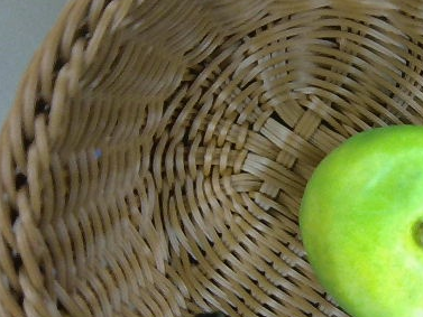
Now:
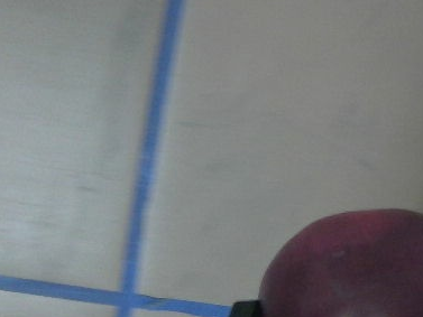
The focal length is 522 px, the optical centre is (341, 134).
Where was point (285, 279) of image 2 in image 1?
moved
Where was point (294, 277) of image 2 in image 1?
moved
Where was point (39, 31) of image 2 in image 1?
out of view
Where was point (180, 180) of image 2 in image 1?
out of view
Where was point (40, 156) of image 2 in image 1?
out of view
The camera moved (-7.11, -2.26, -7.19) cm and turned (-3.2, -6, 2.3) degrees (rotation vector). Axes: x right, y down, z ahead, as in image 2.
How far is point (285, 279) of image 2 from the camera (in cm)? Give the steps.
In image 1: it moved, so can't triangulate
Estimated depth ≈ 14.6 cm
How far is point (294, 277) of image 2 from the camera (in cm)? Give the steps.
In image 1: it moved, so can't triangulate
Estimated depth ≈ 14.5 cm
